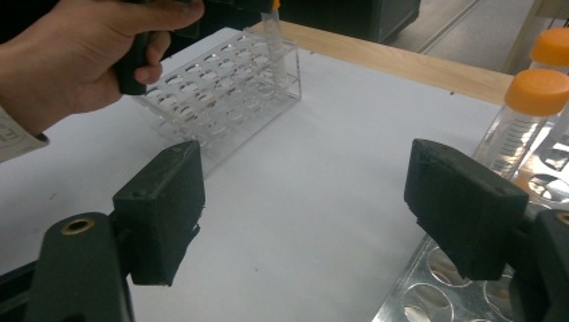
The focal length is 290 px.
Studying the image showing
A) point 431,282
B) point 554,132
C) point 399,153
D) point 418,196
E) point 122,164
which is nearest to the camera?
point 418,196

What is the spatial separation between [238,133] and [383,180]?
14.9cm

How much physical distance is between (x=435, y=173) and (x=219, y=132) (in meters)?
0.225

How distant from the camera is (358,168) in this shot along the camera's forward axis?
0.886 ft

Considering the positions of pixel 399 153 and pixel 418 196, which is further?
pixel 399 153

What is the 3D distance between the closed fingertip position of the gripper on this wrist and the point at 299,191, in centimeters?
15.1

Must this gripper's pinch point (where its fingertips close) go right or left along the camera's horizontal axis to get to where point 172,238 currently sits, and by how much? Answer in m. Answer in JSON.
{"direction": "left", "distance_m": 0.038}

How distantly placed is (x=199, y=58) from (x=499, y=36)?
2005 mm

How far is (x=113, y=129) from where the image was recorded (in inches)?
14.16

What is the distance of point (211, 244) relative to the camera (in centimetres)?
23.6

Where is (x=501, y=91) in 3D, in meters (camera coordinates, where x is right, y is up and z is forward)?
(0.261, 0.083, 0.348)

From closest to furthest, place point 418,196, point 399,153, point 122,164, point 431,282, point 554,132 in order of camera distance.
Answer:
point 418,196, point 431,282, point 554,132, point 399,153, point 122,164

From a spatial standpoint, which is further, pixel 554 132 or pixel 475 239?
pixel 554 132

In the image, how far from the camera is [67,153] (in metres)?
0.338

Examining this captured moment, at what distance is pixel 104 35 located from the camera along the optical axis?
201 millimetres

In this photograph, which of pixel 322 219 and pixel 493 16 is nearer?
pixel 322 219

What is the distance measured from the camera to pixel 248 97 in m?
0.294

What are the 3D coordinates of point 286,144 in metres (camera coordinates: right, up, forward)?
(0.002, 0.017, 0.304)

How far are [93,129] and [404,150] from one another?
0.366 metres

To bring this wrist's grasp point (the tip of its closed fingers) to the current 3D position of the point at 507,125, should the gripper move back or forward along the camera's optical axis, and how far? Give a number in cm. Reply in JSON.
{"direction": "forward", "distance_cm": 2.5}

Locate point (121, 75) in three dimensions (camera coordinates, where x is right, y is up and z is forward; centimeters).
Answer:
(-13.2, 6.9, 23.6)

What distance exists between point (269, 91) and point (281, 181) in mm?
105

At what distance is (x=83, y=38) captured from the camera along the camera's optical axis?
0.197 metres

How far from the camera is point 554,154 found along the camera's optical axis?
164mm

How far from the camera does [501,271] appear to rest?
0.075 meters

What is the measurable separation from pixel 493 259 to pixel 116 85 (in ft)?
0.876

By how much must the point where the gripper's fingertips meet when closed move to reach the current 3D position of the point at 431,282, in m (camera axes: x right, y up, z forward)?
(0.056, -0.047, 0.015)
